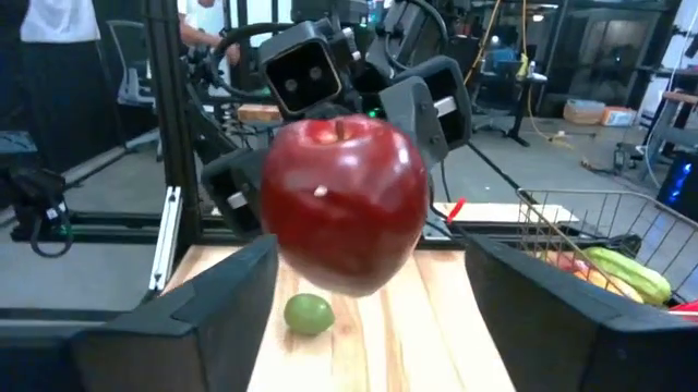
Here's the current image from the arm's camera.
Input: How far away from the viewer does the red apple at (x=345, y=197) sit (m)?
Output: About 0.142 m from the camera.
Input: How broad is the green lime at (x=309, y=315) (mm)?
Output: Close to 58 mm.
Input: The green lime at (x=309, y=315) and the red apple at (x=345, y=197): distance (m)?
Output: My estimate is 0.309 m.
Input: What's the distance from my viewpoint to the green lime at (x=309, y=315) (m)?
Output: Depth: 0.414 m.
